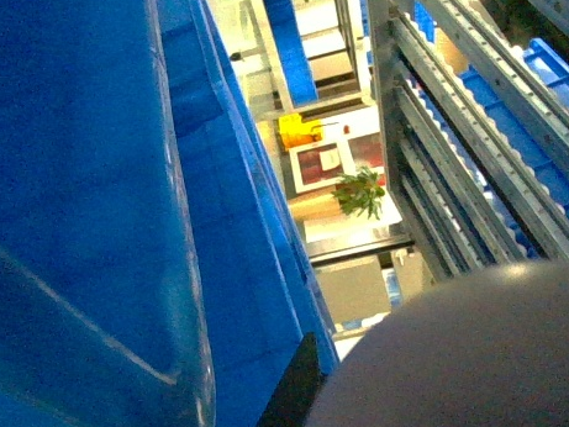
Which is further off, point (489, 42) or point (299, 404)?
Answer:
Point (489, 42).
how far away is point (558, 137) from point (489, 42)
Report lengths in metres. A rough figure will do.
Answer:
0.18 meters.
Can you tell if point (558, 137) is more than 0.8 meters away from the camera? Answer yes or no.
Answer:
No.
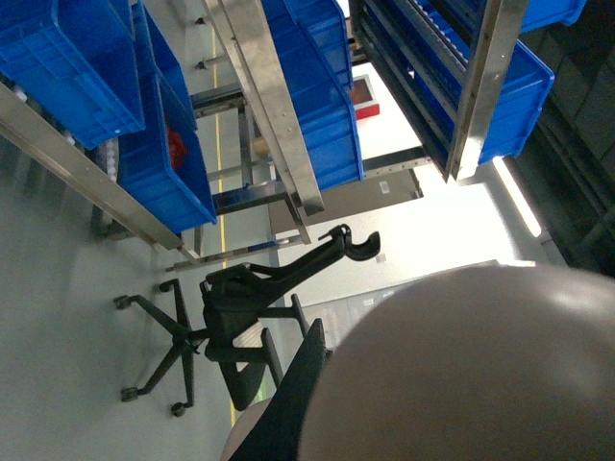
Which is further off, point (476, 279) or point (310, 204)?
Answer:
Point (310, 204).
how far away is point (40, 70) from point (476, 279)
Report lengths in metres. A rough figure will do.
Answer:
1.08 meters.
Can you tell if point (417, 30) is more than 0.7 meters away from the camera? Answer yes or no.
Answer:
Yes.
